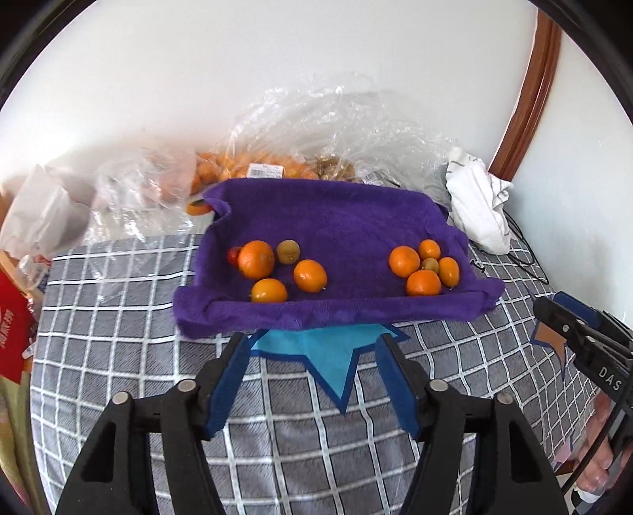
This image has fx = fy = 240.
Q: Should the robot plan a wider path for the big orange near (x=311, y=277) than for the purple towel near (x=343, y=226)?
A: No.
Q: Which side edge of the frame is the white towel near (x=478, y=193) closest to: left or right?
A: Right.
